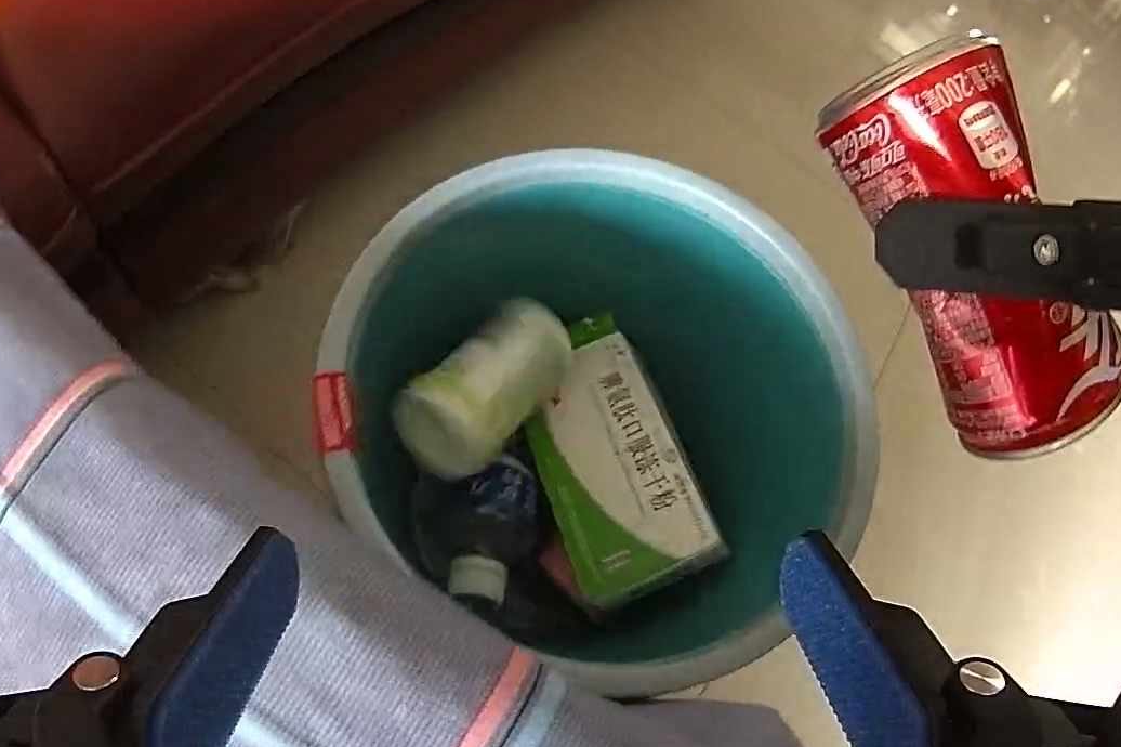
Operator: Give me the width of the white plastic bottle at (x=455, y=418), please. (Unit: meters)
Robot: 0.048 m
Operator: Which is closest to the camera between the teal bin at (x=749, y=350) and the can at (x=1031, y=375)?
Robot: the can
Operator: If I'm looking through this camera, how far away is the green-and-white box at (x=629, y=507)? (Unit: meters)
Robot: 0.324 m
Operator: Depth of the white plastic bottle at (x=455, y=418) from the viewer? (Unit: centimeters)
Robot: 31.3 cm
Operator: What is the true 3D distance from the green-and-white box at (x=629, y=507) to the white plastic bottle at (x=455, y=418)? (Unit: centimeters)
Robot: 9.7 cm
